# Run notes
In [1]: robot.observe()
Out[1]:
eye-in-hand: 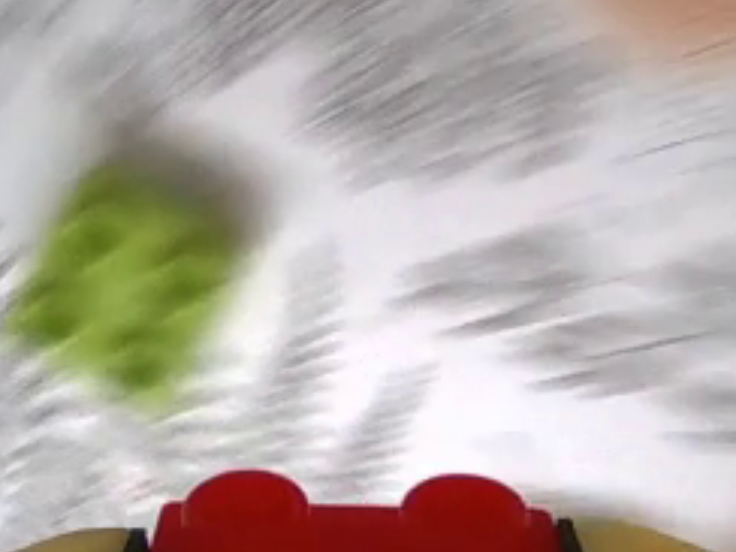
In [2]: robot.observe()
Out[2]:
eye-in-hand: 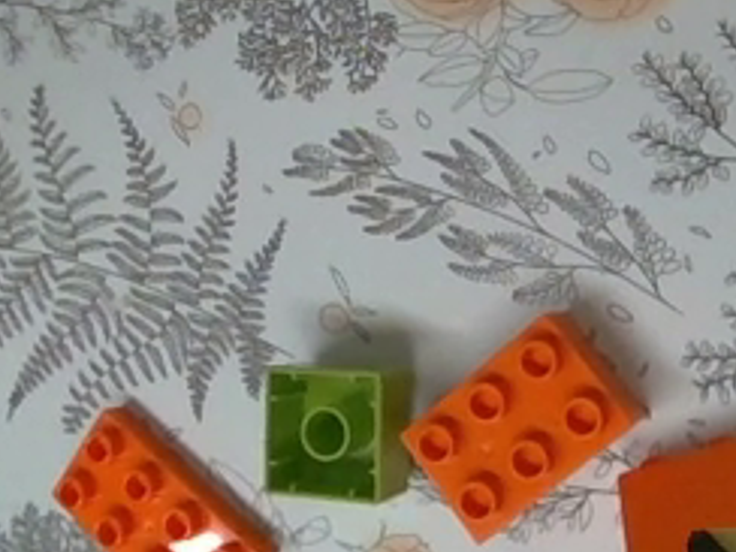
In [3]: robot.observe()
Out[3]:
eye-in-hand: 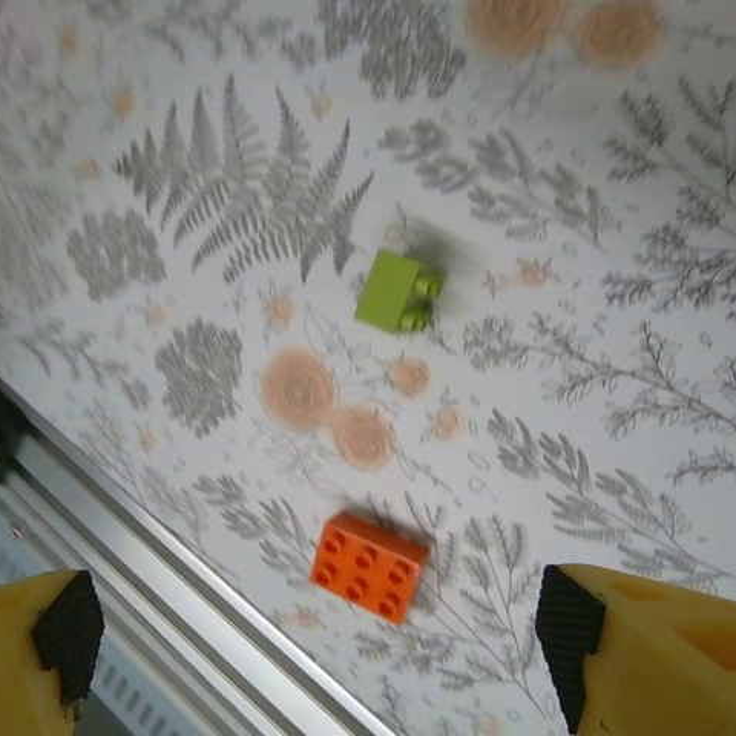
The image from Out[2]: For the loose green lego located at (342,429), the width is 35 millimetres.
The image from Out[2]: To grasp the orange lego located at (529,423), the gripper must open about 31 millimetres.
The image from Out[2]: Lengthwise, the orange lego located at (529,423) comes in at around 51 millimetres.
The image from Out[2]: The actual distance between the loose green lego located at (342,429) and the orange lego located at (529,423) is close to 50 millimetres.
